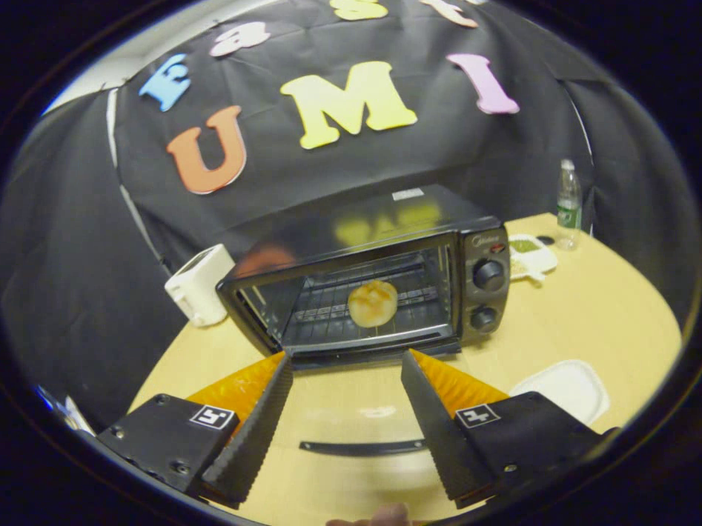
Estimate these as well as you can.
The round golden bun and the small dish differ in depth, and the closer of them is the round golden bun.
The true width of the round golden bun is 3 in.
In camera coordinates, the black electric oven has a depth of 8 in.
